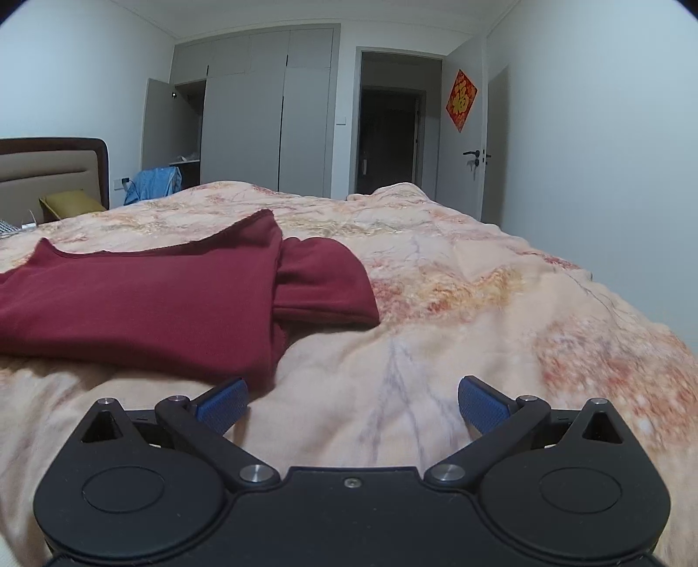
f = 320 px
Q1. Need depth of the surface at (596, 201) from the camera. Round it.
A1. 1.3 m

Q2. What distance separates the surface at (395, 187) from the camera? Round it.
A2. 1.4 m

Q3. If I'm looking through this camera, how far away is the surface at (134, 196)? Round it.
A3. 2.2 m

